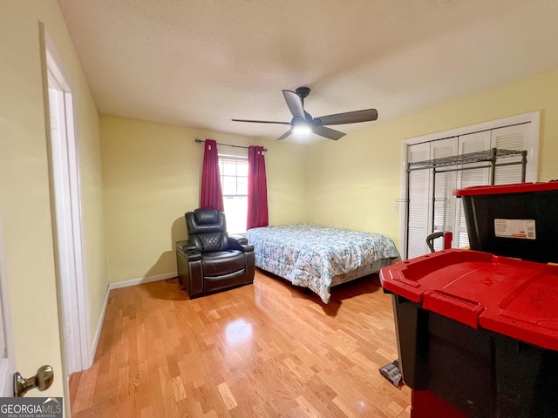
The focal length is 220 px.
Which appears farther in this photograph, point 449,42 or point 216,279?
point 216,279

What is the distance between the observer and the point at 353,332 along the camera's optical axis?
2.10 metres

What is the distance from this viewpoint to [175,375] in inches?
63.2

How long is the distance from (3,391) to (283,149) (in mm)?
4640

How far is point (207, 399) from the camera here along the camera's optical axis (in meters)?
1.42

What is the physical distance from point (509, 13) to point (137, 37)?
8.27 feet

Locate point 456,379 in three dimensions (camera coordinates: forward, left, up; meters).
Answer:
(0.65, -0.51, -0.49)

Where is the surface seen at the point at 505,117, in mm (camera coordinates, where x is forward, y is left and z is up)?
(2369, -2393, 963)

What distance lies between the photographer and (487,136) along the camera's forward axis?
8.32ft

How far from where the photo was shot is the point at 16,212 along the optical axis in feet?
2.34

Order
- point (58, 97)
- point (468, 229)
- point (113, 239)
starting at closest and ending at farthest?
point (468, 229) → point (58, 97) → point (113, 239)

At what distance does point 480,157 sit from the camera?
243 centimetres

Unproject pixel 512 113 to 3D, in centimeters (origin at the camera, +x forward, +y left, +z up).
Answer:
(232, -242, 99)

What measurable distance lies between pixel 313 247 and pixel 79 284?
2.16m

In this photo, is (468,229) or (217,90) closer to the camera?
(468,229)

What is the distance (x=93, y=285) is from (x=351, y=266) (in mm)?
2658

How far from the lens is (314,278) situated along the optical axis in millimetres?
2611

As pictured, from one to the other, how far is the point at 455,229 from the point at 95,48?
160 inches

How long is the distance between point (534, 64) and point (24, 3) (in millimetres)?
3441

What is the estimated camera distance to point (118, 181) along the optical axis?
124 inches

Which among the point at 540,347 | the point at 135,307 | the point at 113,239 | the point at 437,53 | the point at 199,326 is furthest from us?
the point at 113,239

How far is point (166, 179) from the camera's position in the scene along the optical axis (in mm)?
3512

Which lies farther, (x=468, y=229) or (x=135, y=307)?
(x=135, y=307)
